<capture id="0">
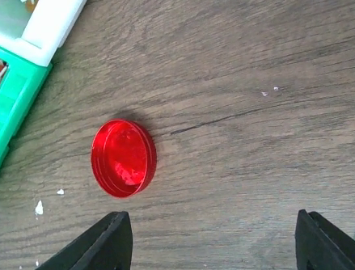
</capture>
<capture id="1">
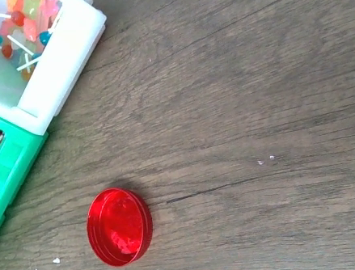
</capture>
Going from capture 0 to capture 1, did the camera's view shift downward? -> No.
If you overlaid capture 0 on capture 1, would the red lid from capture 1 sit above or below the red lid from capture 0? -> Below.
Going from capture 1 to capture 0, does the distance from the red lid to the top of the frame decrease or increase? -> Decrease.
